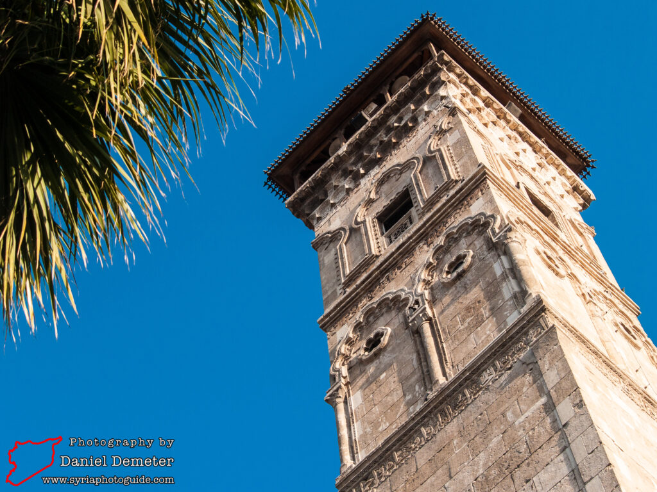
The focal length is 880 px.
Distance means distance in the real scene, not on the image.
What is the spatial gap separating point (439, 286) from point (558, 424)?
15.5 feet

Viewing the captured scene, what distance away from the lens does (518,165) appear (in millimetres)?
19891

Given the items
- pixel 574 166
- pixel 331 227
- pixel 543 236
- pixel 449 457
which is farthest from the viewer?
pixel 574 166

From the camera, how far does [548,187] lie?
2109 cm

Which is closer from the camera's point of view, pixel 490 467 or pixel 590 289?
pixel 490 467

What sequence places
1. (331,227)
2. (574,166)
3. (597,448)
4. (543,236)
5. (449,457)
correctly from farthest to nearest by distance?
(574,166) > (331,227) > (543,236) > (449,457) > (597,448)

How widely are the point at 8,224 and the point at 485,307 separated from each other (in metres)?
8.98

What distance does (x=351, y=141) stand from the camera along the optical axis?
22.3 meters

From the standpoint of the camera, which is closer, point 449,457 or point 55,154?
point 55,154

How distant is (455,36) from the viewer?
77.0 ft

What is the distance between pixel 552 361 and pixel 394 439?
8.51 ft

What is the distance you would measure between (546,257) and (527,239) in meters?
0.48

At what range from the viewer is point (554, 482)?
9.78m

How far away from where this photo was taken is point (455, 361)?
13.0 m

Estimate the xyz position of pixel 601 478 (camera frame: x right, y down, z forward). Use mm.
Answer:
(2880, 2454, 9289)

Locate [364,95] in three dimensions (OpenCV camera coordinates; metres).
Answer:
(1.01, -4.22, 24.61)

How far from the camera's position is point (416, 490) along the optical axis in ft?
37.8

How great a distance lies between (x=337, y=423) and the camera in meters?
14.3

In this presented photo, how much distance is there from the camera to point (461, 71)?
73.4 feet

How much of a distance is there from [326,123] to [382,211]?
6349 millimetres

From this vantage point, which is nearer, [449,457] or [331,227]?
[449,457]

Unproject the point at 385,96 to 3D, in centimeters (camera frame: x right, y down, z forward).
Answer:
(153, -404, 2373)

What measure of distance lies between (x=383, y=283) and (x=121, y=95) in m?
10.8
